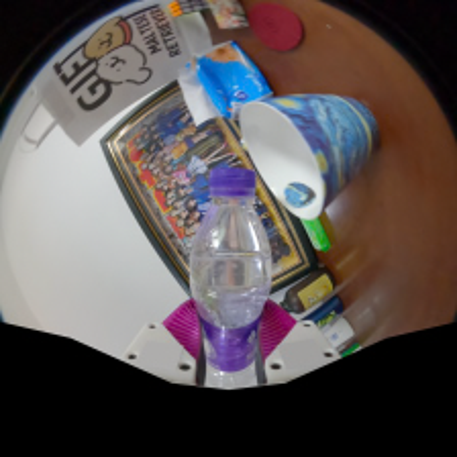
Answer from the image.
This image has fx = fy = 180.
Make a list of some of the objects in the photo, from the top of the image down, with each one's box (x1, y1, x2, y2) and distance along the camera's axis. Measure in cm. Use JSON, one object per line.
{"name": "framed group photo", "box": [102, 82, 316, 294], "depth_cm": 37.9}
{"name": "blue patterned cup", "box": [239, 94, 379, 220], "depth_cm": 15.3}
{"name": "green plastic object", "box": [302, 218, 331, 251], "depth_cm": 31.5}
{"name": "dark brown bottle", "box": [282, 267, 335, 314], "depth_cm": 36.4}

